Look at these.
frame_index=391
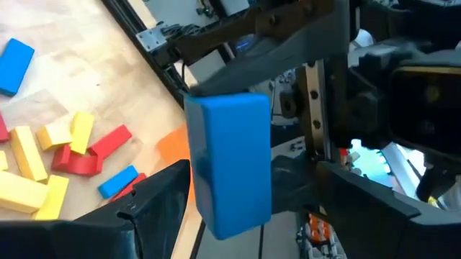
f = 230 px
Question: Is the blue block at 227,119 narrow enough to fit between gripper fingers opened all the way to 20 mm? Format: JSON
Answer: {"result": false}

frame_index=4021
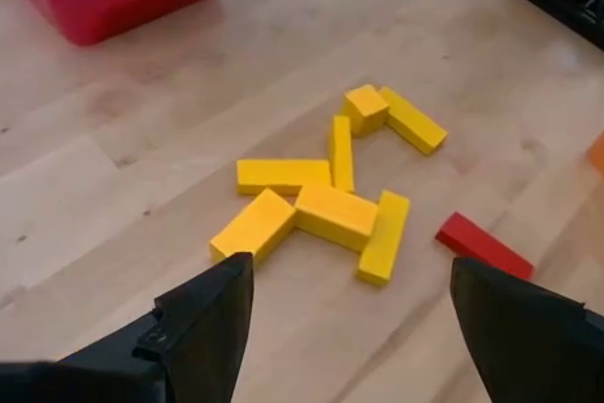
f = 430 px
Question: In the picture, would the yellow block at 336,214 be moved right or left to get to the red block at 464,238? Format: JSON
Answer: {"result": "right"}

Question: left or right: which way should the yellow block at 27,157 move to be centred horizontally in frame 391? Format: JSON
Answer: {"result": "right"}

